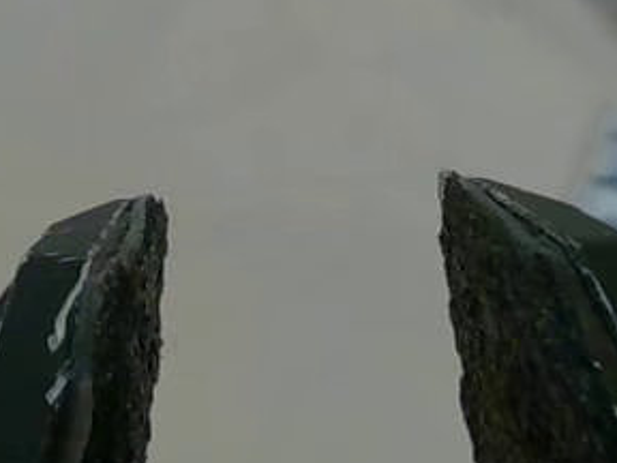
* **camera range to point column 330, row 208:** 446mm
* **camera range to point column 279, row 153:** 463mm
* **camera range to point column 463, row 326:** 106mm
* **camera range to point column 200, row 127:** 470mm
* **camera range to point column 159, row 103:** 478mm
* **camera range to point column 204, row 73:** 491mm
